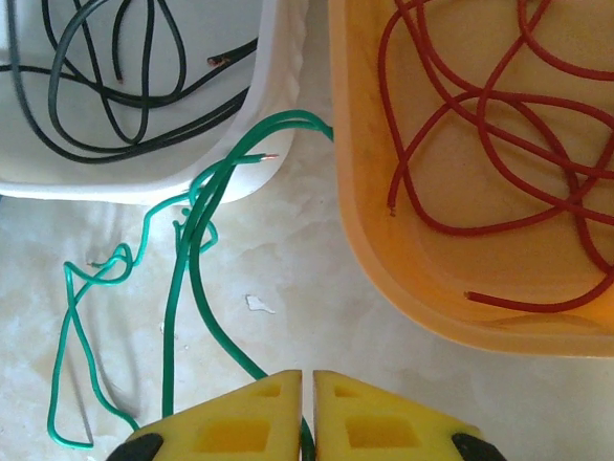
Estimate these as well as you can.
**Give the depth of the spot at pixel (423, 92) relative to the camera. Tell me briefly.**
19.0 cm from the camera.

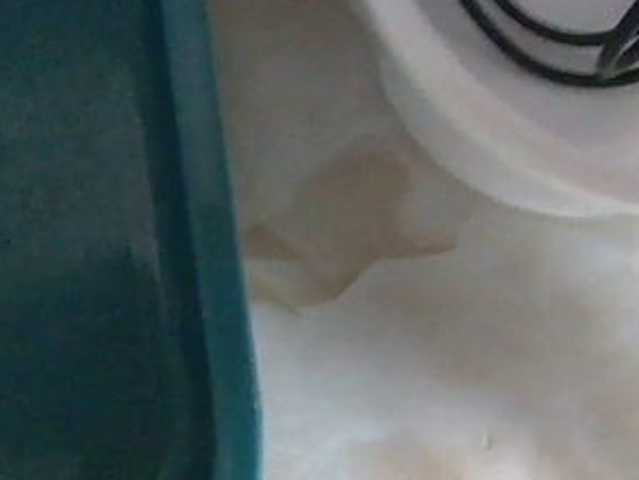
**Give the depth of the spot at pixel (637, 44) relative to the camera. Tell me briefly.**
17.6 cm from the camera.

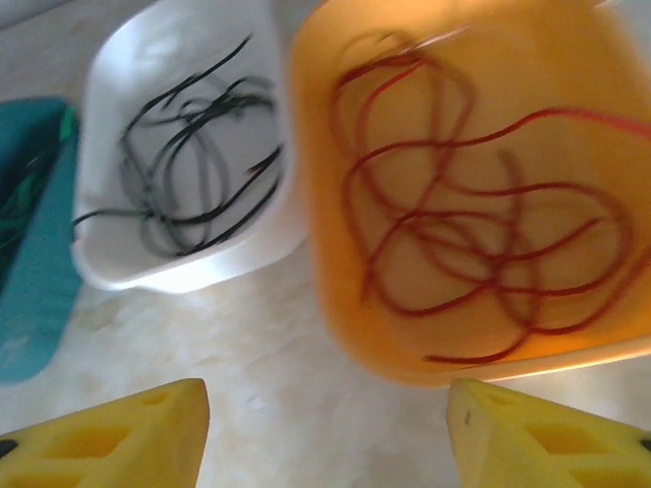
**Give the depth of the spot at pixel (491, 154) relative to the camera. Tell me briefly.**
24.5 cm from the camera.

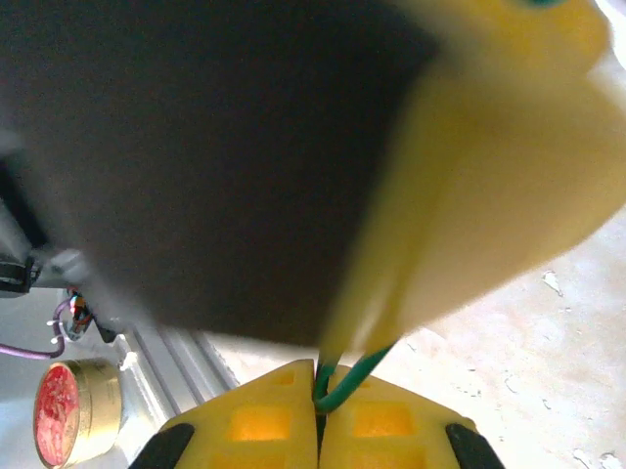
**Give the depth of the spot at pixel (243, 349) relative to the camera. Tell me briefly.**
29.8 cm from the camera.

